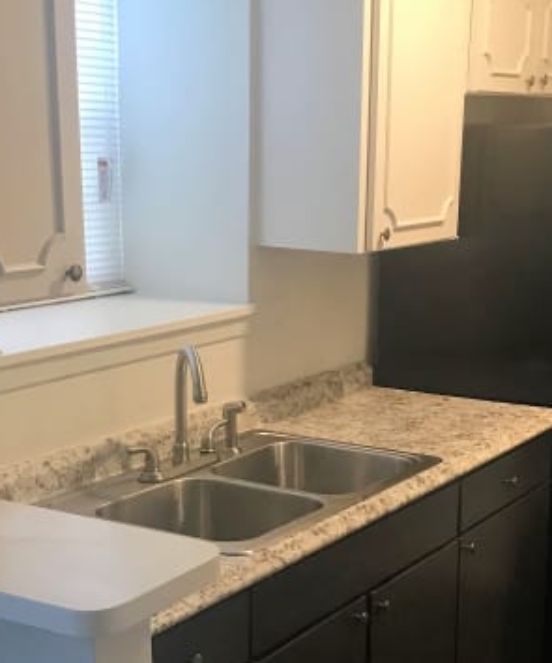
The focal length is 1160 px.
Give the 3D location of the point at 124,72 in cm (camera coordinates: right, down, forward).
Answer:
(-39, -67, 300)

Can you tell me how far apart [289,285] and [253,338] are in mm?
206

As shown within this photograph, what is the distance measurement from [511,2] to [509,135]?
42 cm

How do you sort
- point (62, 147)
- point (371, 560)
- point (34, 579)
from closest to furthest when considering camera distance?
point (34, 579) → point (62, 147) → point (371, 560)

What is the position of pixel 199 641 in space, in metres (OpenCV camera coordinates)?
(-0.13, 0.51, 1.88)

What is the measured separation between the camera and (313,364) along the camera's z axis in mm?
3257

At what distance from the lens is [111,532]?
5.80 feet

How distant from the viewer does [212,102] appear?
292 cm

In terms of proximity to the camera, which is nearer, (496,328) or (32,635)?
(32,635)

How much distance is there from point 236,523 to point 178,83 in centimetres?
113

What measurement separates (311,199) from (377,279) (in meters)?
0.69

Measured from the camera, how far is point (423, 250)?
3360mm

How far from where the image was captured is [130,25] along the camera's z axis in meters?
2.95

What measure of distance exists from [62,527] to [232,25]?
152cm

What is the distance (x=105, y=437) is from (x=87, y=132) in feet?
2.76

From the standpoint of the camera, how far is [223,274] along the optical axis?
2976mm

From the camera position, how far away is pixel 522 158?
316 centimetres

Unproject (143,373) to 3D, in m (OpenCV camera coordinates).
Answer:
(-0.31, 0.10, 2.66)

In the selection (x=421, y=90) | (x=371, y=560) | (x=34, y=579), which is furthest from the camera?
(x=421, y=90)

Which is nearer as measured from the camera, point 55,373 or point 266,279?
point 55,373

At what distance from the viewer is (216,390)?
289 centimetres

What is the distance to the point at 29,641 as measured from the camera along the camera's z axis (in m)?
1.60

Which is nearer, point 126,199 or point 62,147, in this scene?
point 62,147
